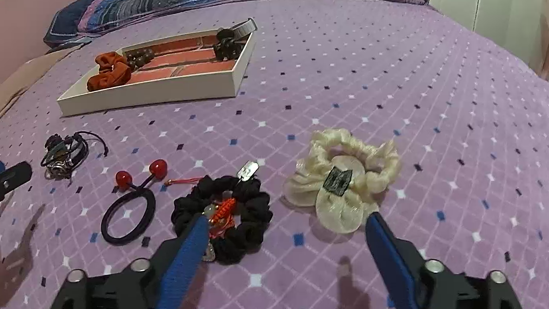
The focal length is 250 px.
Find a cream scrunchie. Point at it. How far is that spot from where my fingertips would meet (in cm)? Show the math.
Where the fingertips would meet: at (286, 220), depth ~ 12.9 cm
Cream scrunchie: at (341, 214), depth ~ 14.6 cm
Ahead = object depth - fingertip depth = 14.6 - 12.9 = 1.7 cm
Right of the fingertips ~ 3.4 cm
Down from the fingertips ~ 0.2 cm
Total distance = sqrt(ahead**2 + right**2 + down**2) = sqrt(1.7**2 + 3.4**2 + 0.2**2) = 3.8 cm
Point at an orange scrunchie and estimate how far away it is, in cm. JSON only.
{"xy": [115, 72], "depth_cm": 33.1}
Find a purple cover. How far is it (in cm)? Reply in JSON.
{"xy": [374, 81], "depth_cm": 31.5}
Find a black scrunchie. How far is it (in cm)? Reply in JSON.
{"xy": [241, 240], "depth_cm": 13.4}
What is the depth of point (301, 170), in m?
0.171
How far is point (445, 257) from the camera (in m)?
0.126
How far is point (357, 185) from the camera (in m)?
0.152
